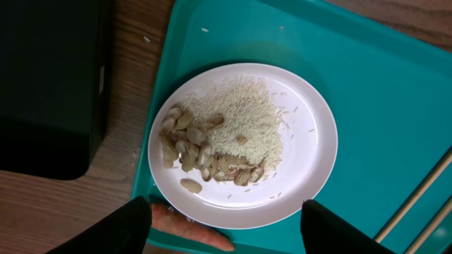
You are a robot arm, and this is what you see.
Someone wants to drag the carrot to the plate seen at (255, 208). Do they drag it right or left in the picture?
1. right
2. left

1

is the teal tray seen at (378, 74) down or up from the carrot in the frame
1. up
2. down

1

Image-space vertical direction needed to move the teal tray seen at (378, 74) onto the plate seen at (255, 208): up or down?
1. up
2. down

2

Which lateral direction decreases the gripper's distance from the teal tray seen at (378, 74)?
1. left
2. right

2

Does the gripper overshoot the plate seen at (255, 208) with its fingertips when it advances 10 inches in its pointing direction?
1. No
2. Yes

2

